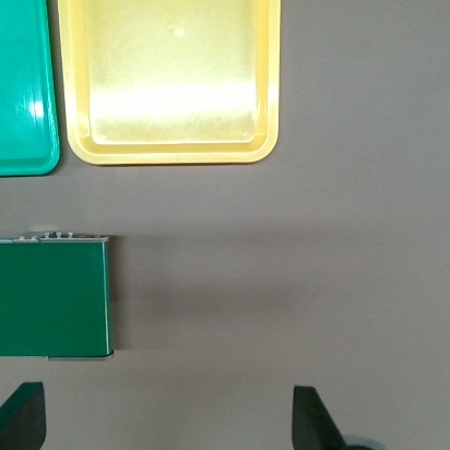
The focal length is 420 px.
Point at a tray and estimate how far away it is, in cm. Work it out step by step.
Pixel: (169, 59)
Opposite edges: (63, 71), (277, 71)
Size in the image = 277 - 63 = 214 px
Actual size ≈ 26.5 cm
Distance from the camera = focal length * actual size / size in the image = 420 * 26.5 / 214 = 52.0 cm
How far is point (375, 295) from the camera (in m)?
0.601
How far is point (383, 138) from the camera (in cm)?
55.8
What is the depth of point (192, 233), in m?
0.580
